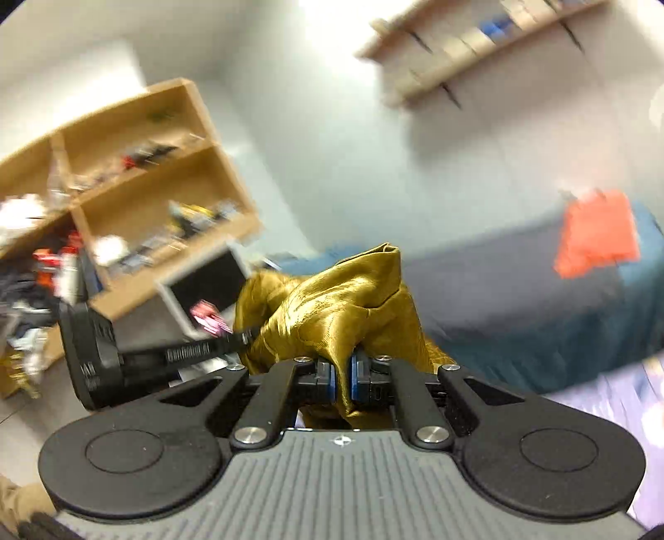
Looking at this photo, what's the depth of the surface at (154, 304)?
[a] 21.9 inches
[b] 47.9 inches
b
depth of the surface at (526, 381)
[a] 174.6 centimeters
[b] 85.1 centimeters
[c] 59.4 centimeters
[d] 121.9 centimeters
b
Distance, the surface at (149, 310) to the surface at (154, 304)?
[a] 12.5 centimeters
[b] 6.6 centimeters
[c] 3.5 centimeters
c
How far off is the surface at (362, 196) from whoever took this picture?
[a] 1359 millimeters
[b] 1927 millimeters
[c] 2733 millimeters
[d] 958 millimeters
b
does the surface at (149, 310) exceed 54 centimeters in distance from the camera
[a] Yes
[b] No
a
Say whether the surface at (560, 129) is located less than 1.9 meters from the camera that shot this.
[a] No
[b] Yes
b
